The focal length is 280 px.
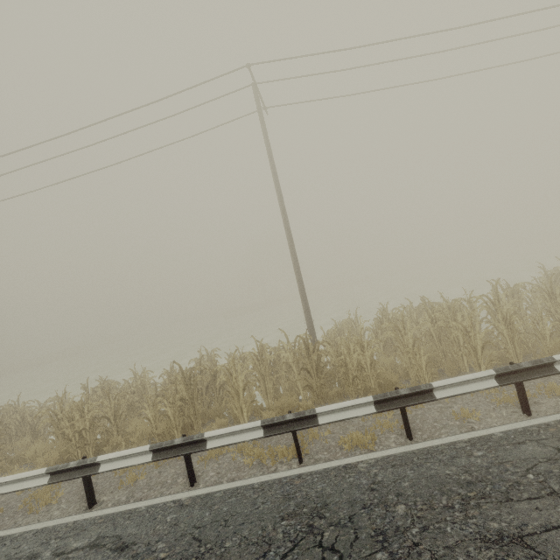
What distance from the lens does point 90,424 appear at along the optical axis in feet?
23.8

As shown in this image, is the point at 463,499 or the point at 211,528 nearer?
the point at 463,499

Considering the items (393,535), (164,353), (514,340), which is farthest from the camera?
(164,353)

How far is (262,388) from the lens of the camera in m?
7.87

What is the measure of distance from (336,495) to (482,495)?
5.80ft

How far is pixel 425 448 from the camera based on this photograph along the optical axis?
4449 millimetres

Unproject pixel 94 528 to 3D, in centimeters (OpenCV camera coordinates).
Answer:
(-292, 393, 442)

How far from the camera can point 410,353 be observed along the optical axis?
682 centimetres

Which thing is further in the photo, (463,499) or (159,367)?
(159,367)

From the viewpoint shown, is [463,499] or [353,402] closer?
[463,499]

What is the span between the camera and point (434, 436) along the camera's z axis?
489 cm

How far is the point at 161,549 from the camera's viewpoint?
366 cm

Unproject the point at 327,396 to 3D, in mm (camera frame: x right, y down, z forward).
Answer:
(1245, 3051, 7312)

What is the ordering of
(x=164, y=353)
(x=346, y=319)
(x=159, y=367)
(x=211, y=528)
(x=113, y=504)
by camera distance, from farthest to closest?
(x=164, y=353), (x=159, y=367), (x=346, y=319), (x=113, y=504), (x=211, y=528)

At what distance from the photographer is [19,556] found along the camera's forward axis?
165 inches

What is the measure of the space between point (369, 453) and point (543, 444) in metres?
2.40

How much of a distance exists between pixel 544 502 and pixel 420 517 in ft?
4.30

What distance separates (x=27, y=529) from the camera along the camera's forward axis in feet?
15.9

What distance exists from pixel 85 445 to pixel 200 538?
532cm

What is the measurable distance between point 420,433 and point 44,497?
7611mm

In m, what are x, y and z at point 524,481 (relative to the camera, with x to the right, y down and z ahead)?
(2.94, 2.43, 3.37)
